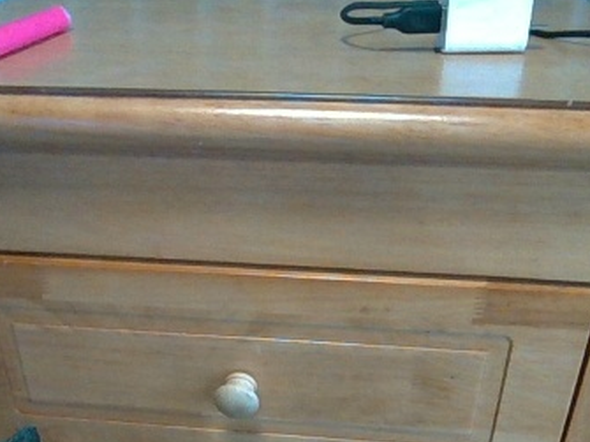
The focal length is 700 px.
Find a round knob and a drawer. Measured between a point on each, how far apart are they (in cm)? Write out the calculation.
Round knob: at (238, 402), depth ≈ 39.7 cm
Drawer: at (384, 377), depth ≈ 39.3 cm
Offset in the image plane ≈ 8.3 cm
Depth offset = 39.7 - 39.3 = 0.4 cm
Distance = sqrt(offset in the image plane^2 + depth offset^2) = sqrt(8.3^2 + 0.4^2) = 8.3 cm
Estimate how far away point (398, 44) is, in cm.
40.4
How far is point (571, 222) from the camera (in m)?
0.330
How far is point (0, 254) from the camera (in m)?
0.386
